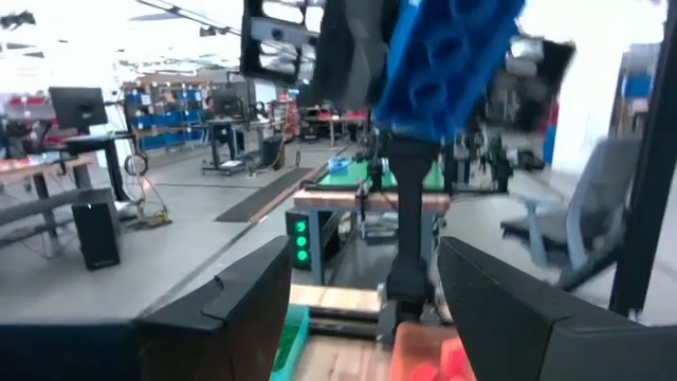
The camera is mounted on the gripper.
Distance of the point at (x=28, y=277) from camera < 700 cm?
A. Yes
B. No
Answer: A
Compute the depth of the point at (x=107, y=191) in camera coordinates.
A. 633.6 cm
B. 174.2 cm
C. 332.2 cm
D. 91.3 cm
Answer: C
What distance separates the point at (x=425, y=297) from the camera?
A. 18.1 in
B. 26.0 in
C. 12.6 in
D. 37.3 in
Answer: B
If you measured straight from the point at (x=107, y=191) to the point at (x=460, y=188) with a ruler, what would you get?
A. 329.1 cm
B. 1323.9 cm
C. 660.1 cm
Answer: A
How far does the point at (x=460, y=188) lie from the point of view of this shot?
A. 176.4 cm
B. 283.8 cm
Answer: A
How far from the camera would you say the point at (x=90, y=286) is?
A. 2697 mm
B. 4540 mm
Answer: A
